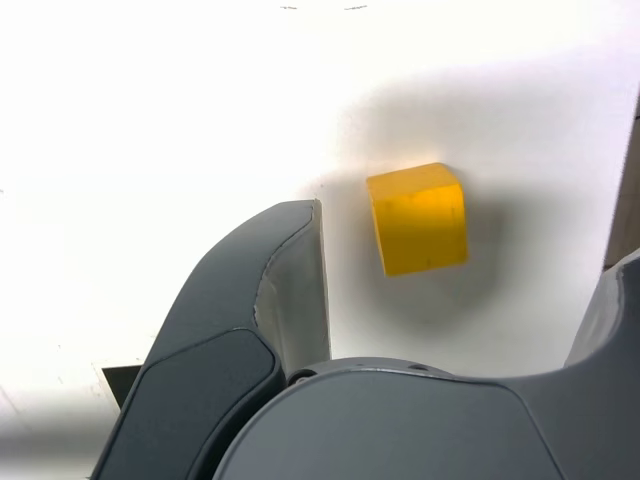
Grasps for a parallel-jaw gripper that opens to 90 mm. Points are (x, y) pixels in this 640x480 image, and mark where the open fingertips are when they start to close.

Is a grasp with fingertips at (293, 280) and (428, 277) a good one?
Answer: No

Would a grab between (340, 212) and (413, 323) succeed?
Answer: No

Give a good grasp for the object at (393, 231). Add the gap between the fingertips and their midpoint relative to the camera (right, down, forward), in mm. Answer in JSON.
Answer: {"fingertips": [[349, 221], [469, 198]], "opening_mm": 64, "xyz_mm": [49, -16, 207]}

